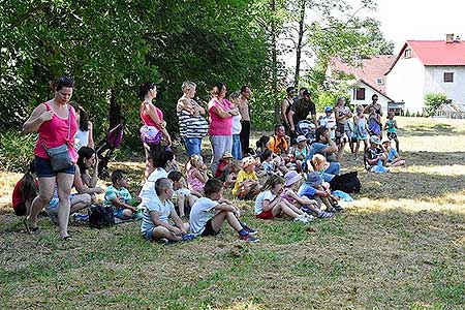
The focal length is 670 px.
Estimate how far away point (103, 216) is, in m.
7.99
